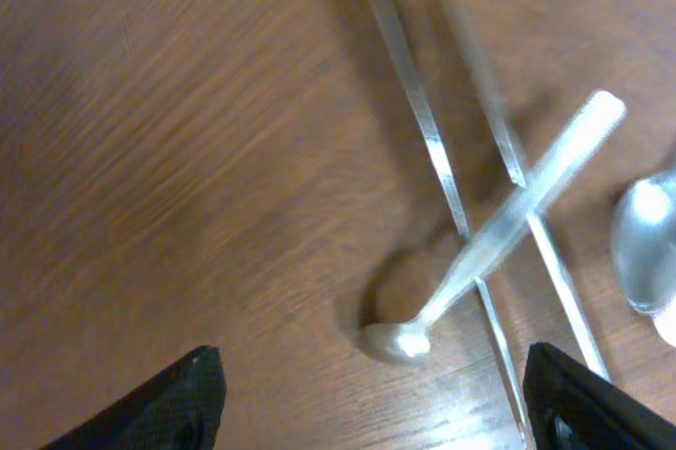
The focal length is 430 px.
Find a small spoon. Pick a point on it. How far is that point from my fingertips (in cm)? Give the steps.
Where the fingertips would meet: at (373, 367), depth: about 9.5 cm
Small spoon: at (395, 340), depth: about 18.5 cm
Forward = object depth - fingertip depth = 18.5 - 9.5 = 9.0 cm
Right of the fingertips: about 0.9 cm
Down from the fingertips: about 2.0 cm
Straight-line distance = sqrt(forward^2 + right^2 + down^2) = sqrt(9.0^2 + 0.9^2 + 2.0^2) = 9.3 cm
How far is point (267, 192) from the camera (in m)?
0.180
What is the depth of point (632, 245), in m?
0.149
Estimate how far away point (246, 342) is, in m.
0.206
